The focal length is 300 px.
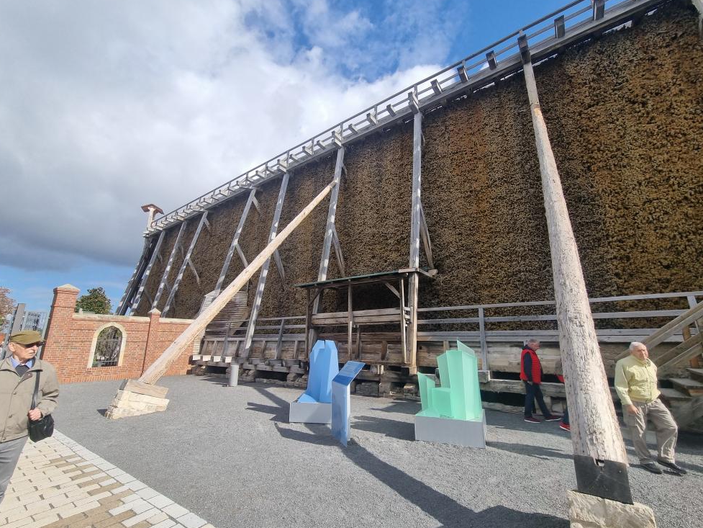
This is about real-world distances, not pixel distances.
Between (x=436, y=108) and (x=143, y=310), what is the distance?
26.8 meters

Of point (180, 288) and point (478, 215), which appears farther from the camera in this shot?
point (180, 288)

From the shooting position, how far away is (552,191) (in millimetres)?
5311

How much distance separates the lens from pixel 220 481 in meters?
3.49

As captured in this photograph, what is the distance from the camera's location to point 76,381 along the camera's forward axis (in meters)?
11.5

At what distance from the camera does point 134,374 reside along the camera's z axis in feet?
43.7

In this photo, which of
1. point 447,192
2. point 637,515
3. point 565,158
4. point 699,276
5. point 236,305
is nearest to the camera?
point 637,515

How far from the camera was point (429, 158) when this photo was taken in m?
12.1

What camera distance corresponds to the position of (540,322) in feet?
27.7

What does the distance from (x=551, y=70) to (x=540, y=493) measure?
12345 mm

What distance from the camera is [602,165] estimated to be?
864 centimetres

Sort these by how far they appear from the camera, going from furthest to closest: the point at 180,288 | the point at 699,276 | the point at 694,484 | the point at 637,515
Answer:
the point at 180,288 > the point at 699,276 > the point at 694,484 > the point at 637,515

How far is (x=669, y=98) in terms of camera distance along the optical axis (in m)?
8.12

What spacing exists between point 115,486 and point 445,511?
141 inches

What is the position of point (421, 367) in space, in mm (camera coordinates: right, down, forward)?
(2040, 3056, 8902)

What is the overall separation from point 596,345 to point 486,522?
2.08 m

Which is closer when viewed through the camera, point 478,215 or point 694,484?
point 694,484

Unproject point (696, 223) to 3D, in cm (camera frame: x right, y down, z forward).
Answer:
(802, -94, 718)

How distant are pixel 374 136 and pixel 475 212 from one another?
6493mm

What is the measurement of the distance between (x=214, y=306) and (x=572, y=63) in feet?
43.6

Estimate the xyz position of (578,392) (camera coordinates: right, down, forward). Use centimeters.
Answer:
(216, 122, 290)

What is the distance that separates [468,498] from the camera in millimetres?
3130

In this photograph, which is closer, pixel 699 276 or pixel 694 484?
pixel 694 484
